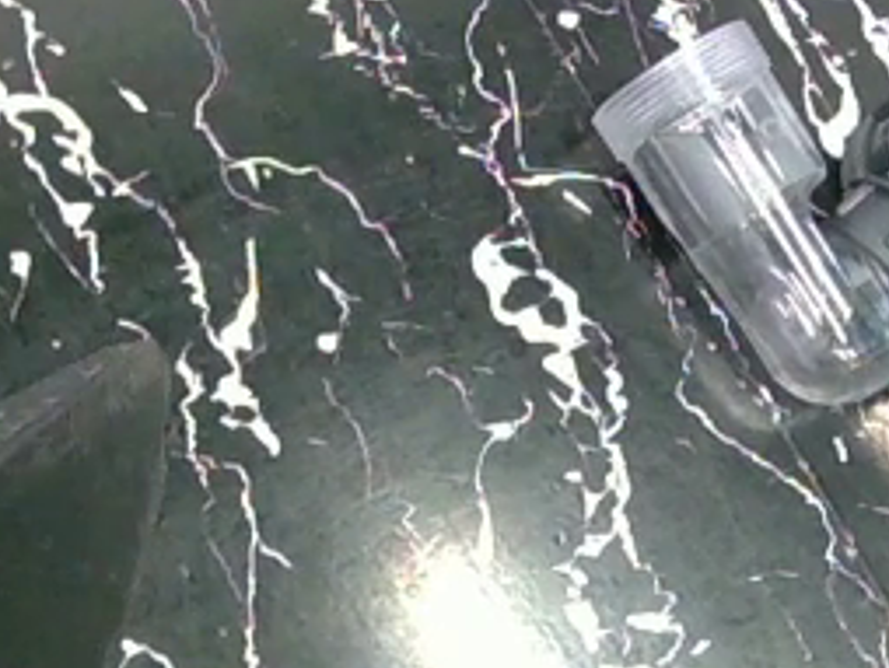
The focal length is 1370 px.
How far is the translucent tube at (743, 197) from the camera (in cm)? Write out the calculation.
Actual size ≈ 11.8 cm
Endpoints: (665, 61), (860, 401)
Size in the image = √((860 − 665)² + (401 − 61)²) = 392 px
Distance = focal length × actual size ÷ size in the image = 1370 × 11.8 ÷ 392 = 41.2 cm
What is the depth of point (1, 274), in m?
0.387
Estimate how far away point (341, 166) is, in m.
0.422
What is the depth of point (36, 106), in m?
0.405
